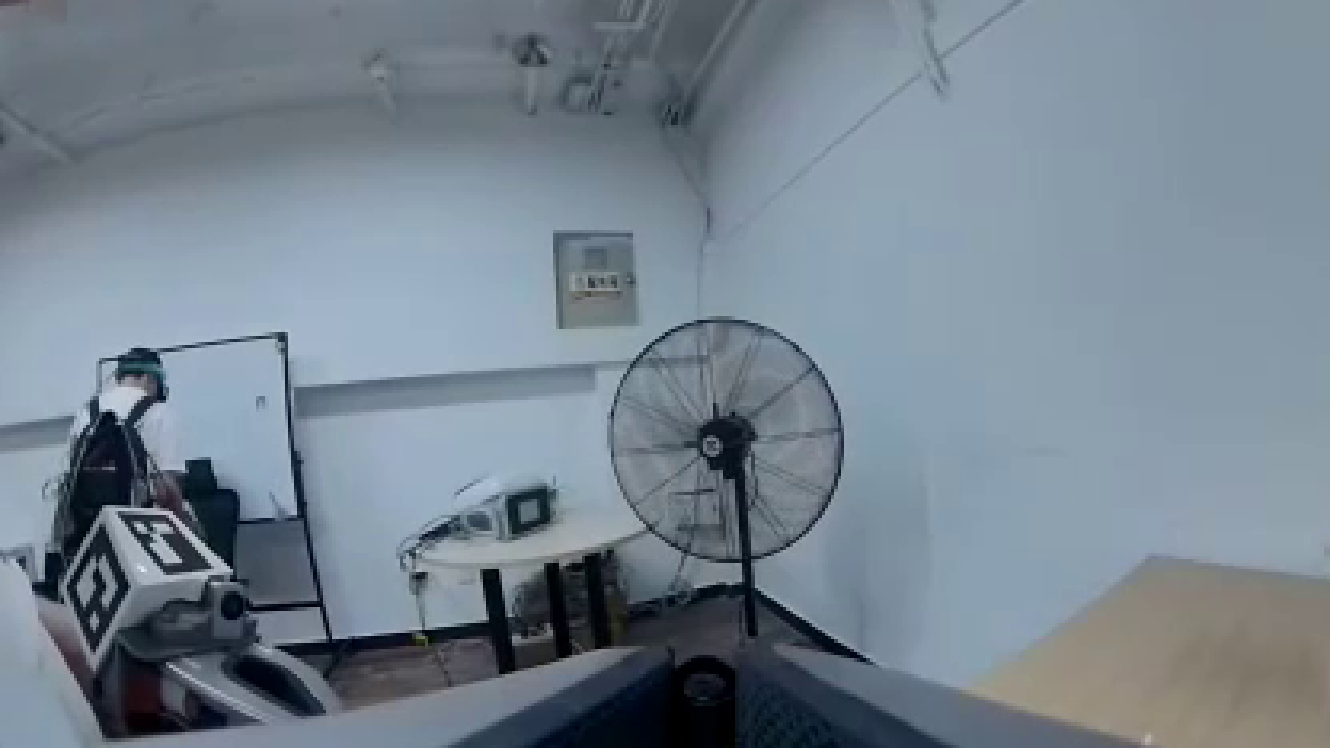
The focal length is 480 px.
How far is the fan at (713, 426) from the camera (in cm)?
156.6
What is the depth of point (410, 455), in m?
2.391
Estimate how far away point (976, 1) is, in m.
1.036
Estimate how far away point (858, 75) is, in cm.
155.4
